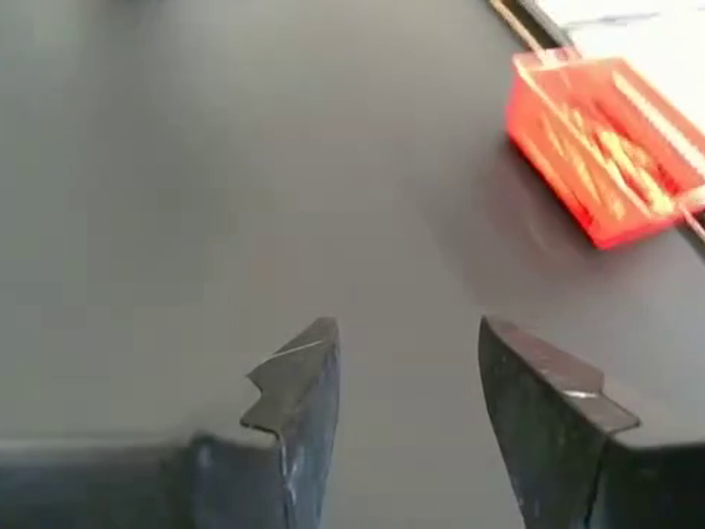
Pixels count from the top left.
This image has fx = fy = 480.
- Depth of the point at column 182, row 207 from the viewer? I need it in inches. Leave out the unit.
= 12.0
- nearer the camera? the point at column 6, row 306 or the point at column 256, row 159
= point at column 6, row 306
- Can you tell how far the point at column 454, row 38 is from the camera? I need it in inches. Leave out the unit.
= 18.1
- The point at column 175, row 468 or the point at column 337, row 93, farther from camera?
= point at column 337, row 93
- Quick check: how far is the point at column 429, row 165 from the point at column 454, row 38? I need it in inches. Leave out the unit.
= 7.1
- If you measured straight from the point at column 6, row 306 to the point at column 175, row 468 with a ruler, what would you get? I need it in inches. Leave out the unit.
= 10.9
- So how far away from us is the point at column 429, row 165 in this picture? I need it in inches. Leave out the unit.
= 14.1
